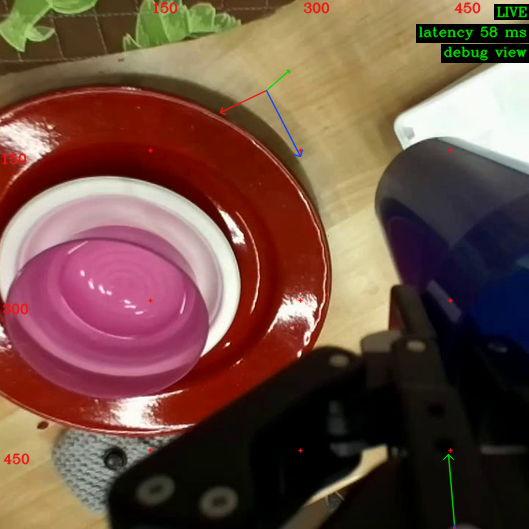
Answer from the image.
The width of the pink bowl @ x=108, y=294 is 4.6 inches.
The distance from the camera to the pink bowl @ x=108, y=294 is 14.6 inches.
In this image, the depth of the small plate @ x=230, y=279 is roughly 14.3 inches.
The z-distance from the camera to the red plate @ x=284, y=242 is 14.1 inches.
